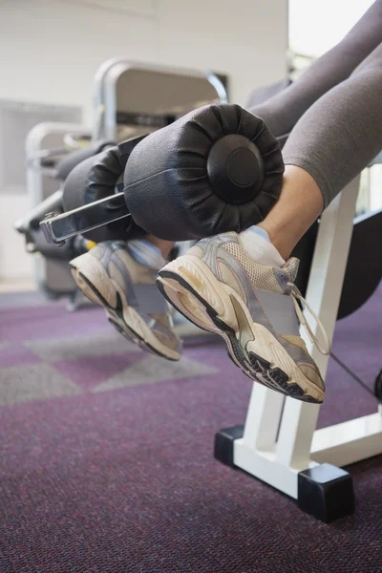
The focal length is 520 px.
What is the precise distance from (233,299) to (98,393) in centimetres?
89

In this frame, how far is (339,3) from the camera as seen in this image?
53.1 inches

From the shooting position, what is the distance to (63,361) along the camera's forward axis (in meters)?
1.76

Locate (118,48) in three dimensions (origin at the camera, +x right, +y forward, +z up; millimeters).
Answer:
(-614, 4469, 2028)

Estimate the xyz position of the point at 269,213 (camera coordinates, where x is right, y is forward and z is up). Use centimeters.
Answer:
(9, 61, 9)

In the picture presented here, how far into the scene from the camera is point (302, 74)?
96 cm

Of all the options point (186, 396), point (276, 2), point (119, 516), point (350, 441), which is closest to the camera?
point (119, 516)

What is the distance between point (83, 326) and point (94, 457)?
1.51 metres

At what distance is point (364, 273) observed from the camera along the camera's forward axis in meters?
0.92

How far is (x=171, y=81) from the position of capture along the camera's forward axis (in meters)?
2.29

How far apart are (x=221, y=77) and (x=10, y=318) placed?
10.5ft

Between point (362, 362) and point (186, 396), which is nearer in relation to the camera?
point (186, 396)

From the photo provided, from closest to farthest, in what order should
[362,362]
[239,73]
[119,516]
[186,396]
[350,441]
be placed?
1. [119,516]
2. [350,441]
3. [186,396]
4. [362,362]
5. [239,73]

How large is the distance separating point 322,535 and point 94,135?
1.79m

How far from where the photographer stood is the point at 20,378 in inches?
60.2

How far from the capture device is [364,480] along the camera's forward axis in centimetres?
85

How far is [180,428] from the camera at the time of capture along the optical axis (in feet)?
3.64

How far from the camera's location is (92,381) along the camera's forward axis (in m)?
1.49

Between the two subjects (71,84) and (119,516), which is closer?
(119,516)

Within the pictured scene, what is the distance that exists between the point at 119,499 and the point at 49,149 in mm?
2165

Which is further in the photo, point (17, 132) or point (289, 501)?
point (17, 132)

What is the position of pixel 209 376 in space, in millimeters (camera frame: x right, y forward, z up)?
(54, 1521, -262)

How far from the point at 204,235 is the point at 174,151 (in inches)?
3.9
